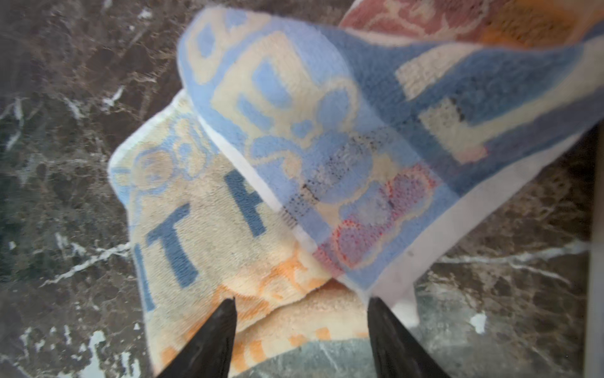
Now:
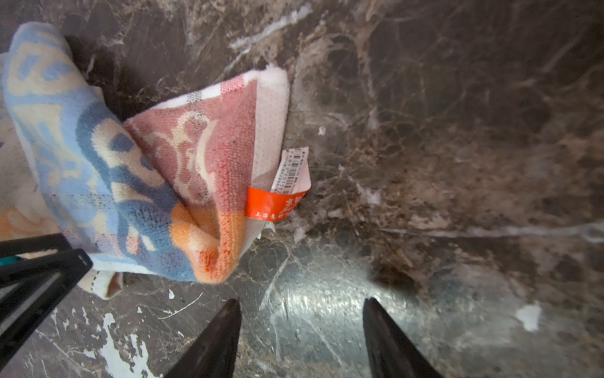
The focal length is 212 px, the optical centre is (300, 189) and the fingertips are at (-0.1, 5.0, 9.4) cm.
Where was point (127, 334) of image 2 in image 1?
[118, 352]
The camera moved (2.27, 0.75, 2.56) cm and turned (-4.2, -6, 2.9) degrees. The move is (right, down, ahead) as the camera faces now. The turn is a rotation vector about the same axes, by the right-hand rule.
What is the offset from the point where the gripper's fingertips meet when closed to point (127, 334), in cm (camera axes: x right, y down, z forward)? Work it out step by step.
Same point in image 1: (118, 352)
Lens distortion: small
Without the rotation = (118, 352) rotated by (4.2, 6, -2.9) degrees = (168, 325)
Shift in x = 168 - 127 = 41 px
Pixels from centre = 168 - 300 = -132 px
Depth = (focal length * move right - pixels from centre * move ahead) / shift = (212 * 2.27 - (-132) * 2.56) / 41 = (481.24 - (-337.92)) / 41 = 819.16 / 41 = 20.0 cm
Right of the camera ~ -16.4 cm
Down from the camera ~ 12.8 cm
From the fingertips = (right, down, depth) - fingertips = (-16.4, 12.8, 20.0) - (-0.1, 5.0, 9.4) = (-16.3, 7.8, 10.6) cm
Between the fingers? no
